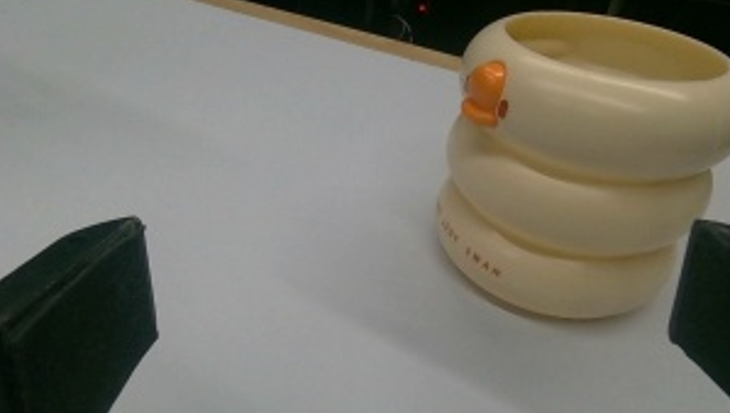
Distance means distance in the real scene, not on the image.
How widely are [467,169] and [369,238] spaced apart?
0.220 ft

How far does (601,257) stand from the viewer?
0.192 metres

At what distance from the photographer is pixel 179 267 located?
8.87 inches

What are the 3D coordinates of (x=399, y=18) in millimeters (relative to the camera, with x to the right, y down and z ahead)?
(125, -688, 1963)

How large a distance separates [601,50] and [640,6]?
147.6 cm

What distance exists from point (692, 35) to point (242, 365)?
1.644 metres

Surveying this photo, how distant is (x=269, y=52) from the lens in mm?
454

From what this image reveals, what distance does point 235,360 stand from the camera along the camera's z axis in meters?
0.187

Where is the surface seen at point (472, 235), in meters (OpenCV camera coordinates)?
(0.042, 0.012, 0.210)

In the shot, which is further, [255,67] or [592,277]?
[255,67]

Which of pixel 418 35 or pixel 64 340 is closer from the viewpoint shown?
pixel 64 340

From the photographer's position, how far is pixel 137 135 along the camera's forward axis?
31.7 centimetres

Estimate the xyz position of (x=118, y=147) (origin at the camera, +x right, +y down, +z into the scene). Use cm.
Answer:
(-14.0, -3.3, 30.3)

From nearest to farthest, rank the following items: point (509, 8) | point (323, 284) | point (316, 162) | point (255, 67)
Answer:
point (323, 284), point (316, 162), point (255, 67), point (509, 8)

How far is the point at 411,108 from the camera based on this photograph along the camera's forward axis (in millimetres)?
380

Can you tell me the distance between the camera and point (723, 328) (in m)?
0.079

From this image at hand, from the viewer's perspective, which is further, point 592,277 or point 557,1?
point 557,1

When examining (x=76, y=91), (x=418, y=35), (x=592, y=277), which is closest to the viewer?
(x=592, y=277)

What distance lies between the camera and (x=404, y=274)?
0.231 metres

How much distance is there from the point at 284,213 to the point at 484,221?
103 mm

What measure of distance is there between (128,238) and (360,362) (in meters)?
0.125

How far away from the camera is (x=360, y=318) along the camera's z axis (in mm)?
207

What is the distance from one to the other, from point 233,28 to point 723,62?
0.415 m
